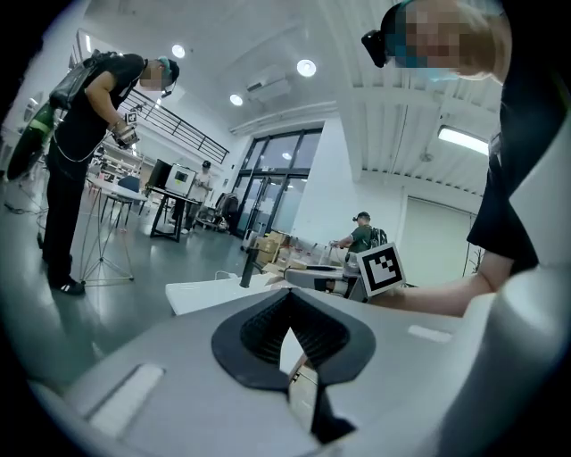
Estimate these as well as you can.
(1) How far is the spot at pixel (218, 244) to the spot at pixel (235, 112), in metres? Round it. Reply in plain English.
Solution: Between the spot at pixel (218, 244) and the spot at pixel (235, 112), the distance is 5.67 m.
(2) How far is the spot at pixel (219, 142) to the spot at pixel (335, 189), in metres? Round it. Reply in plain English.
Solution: Between the spot at pixel (219, 142) and the spot at pixel (335, 189), the distance is 5.58 m.
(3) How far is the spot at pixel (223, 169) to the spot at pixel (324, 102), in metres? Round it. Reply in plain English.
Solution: Between the spot at pixel (223, 169) and the spot at pixel (324, 102), the distance is 4.81 m.
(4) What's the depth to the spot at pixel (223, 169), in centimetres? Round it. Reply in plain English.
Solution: From the lens, the spot at pixel (223, 169) is about 551 cm away.
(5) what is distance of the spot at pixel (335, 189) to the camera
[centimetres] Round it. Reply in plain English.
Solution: The z-distance from the camera to the spot at pixel (335, 189) is 303 cm.
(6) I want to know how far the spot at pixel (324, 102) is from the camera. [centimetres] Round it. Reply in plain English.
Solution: From the lens, the spot at pixel (324, 102) is about 326 cm away.
